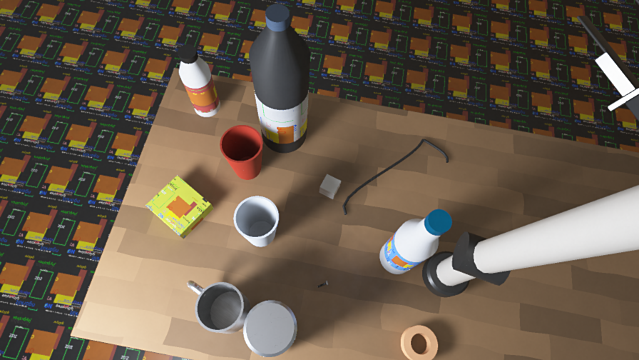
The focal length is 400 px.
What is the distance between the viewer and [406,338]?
2.096ft

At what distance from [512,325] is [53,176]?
5.779 ft

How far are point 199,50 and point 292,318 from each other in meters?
1.704

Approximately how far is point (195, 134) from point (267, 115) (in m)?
0.197

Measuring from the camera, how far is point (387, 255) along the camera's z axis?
25.54 inches

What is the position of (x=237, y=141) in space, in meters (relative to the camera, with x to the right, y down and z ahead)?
(-0.145, -0.068, 0.709)

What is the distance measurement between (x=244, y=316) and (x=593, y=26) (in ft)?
1.973

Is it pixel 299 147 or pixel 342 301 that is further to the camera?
pixel 299 147

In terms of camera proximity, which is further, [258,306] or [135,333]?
[135,333]

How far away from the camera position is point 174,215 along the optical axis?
68.4cm

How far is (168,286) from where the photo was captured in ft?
2.187

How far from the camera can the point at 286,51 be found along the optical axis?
53.1 cm

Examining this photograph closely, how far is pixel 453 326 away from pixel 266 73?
1.662 ft

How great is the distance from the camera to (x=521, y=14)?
2.145 metres

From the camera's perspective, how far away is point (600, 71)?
2.028 meters

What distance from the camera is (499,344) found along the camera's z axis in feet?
2.168

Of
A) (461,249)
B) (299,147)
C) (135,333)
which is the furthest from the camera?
(299,147)

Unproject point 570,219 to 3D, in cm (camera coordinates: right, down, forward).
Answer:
(20.9, 3.3, 33.2)

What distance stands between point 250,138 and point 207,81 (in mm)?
126

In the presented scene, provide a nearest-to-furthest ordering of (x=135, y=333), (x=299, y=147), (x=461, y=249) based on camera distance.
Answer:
(x=461, y=249), (x=135, y=333), (x=299, y=147)

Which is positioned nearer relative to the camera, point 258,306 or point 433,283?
point 258,306

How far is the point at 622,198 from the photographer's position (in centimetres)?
27.8

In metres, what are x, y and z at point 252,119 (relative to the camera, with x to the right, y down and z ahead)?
(-0.134, -0.120, 0.794)
